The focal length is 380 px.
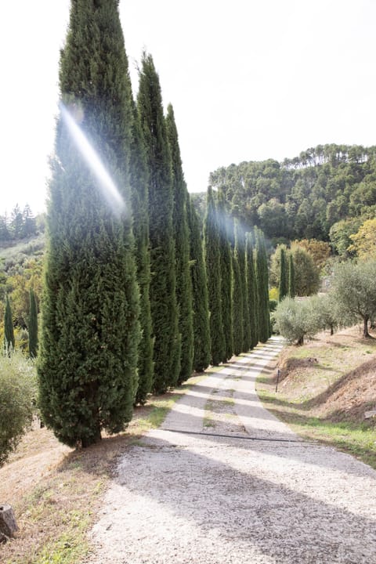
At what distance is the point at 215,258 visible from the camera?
71.1ft

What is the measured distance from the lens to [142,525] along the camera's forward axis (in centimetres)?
312

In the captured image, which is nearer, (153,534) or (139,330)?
(153,534)

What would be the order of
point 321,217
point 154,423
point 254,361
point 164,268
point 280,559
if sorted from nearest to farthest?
point 280,559 → point 154,423 → point 164,268 → point 254,361 → point 321,217

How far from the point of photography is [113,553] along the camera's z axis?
2736mm

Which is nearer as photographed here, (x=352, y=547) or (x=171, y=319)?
(x=352, y=547)

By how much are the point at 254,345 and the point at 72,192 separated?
96.3 ft

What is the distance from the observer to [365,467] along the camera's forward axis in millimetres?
5023

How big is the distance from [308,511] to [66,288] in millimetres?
4295

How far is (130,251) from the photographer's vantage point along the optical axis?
630 centimetres

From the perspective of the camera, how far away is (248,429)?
7.46 meters

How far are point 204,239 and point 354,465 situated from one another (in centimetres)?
1728

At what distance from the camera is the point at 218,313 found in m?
21.0

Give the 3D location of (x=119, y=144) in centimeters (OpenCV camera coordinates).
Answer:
(-117, -234, 643)

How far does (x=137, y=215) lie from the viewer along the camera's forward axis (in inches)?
358

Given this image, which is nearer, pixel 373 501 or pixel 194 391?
pixel 373 501

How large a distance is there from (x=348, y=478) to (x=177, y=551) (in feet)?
8.62

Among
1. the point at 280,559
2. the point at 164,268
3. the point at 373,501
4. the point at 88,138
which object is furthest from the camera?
the point at 164,268

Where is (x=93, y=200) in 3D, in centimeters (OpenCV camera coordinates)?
(-149, -128, 596)

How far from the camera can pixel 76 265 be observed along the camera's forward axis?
19.1 ft

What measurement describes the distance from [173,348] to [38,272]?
42.3 m

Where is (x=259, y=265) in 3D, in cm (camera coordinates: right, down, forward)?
(738, -165, 3891)

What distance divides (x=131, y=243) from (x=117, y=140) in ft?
5.79
